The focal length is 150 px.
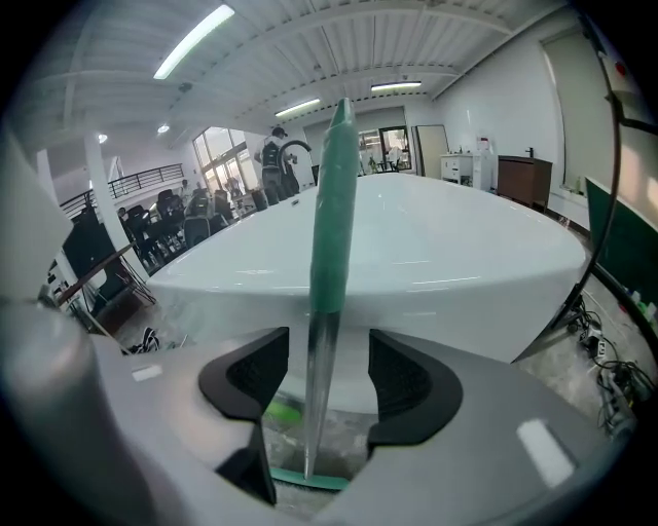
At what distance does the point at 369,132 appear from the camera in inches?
135.21

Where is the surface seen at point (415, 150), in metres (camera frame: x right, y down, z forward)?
(2.250, -2.819, 3.149)

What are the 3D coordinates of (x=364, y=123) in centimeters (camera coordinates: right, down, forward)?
(100.2, -373.5, 334.9)

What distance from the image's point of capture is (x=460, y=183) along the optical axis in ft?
7.357

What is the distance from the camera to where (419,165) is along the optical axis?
10.651 feet

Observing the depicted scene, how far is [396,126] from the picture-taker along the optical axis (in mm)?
3186

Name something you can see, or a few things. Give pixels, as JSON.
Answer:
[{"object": "broom", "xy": [332, 204]}]

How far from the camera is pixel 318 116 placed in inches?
130.56

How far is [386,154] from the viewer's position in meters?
3.609

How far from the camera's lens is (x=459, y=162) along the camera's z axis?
2094 mm

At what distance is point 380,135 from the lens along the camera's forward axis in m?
3.402
